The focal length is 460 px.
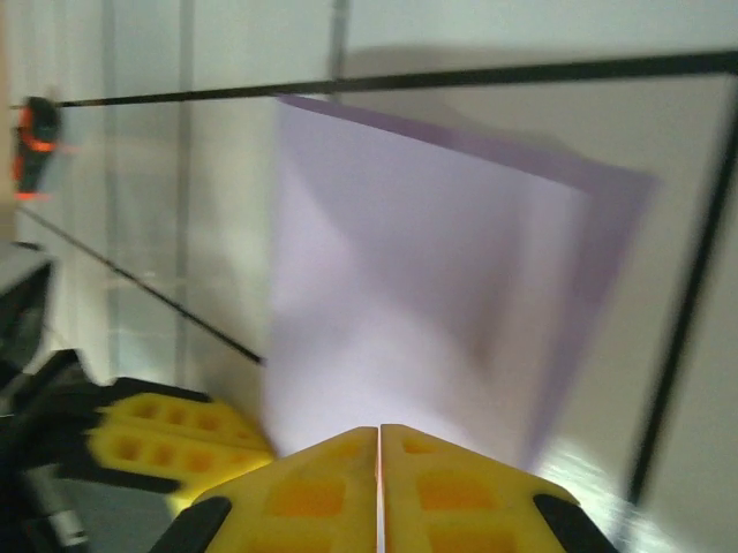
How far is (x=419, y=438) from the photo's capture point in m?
0.082

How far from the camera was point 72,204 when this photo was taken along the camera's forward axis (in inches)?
13.47

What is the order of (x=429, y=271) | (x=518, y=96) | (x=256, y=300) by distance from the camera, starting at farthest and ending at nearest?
(x=256, y=300) → (x=429, y=271) → (x=518, y=96)

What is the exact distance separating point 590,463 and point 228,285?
0.147m

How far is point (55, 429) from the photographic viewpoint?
16.0 centimetres

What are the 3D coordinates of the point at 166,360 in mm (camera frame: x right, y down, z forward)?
(-109, 42, 244)

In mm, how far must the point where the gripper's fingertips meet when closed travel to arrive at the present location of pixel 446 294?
42

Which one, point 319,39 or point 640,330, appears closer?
point 640,330

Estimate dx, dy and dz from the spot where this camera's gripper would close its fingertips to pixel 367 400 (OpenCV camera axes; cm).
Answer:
(-0.2, 0.2, 4.5)

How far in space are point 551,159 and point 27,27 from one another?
482 millimetres

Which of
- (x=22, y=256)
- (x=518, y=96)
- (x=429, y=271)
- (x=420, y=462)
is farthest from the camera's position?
(x=22, y=256)

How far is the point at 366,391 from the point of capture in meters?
0.138

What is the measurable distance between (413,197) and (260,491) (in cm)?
8.0

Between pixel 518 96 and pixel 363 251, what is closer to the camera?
pixel 518 96

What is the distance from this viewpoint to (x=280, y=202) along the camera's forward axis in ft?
0.521

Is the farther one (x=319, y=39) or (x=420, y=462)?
(x=319, y=39)

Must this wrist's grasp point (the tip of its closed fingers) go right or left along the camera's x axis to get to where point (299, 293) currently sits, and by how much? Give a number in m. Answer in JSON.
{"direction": "left", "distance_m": 0.026}

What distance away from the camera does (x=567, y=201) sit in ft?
0.302

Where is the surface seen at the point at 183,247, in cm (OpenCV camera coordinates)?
(-8.8, -1.6, 21.6)

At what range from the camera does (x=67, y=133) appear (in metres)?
0.334

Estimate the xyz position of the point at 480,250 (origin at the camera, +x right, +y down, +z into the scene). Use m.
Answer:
(0.026, -0.007, 0.107)

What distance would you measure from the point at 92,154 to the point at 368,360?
0.267 m

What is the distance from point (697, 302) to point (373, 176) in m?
0.082

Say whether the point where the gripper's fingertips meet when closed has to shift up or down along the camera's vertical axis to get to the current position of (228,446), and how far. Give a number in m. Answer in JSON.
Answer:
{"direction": "down", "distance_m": 0.026}

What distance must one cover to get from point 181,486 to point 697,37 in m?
0.173

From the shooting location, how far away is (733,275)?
75 mm

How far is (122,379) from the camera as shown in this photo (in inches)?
7.21
